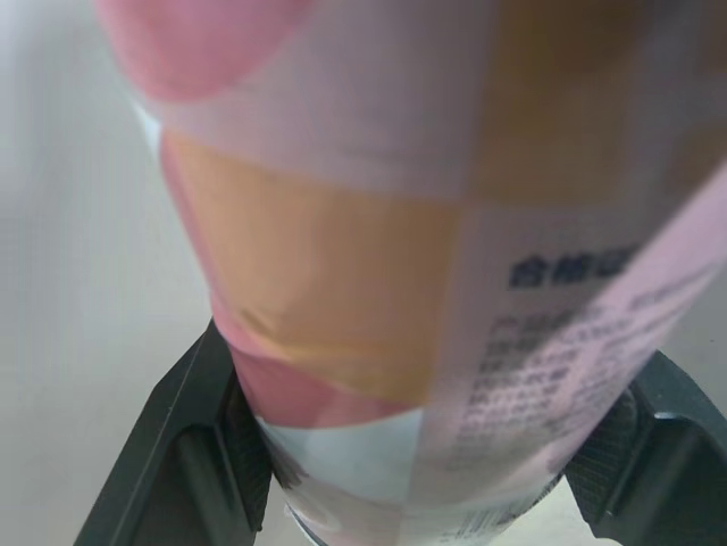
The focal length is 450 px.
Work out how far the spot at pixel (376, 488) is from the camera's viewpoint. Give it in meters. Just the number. 0.057
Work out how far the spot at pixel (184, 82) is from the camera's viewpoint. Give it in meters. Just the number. 0.043
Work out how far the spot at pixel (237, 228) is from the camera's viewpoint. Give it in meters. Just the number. 0.049
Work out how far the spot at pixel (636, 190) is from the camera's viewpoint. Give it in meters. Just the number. 0.041
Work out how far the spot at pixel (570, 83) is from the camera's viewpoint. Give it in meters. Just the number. 0.036
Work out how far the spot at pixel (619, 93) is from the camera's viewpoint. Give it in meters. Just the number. 0.037
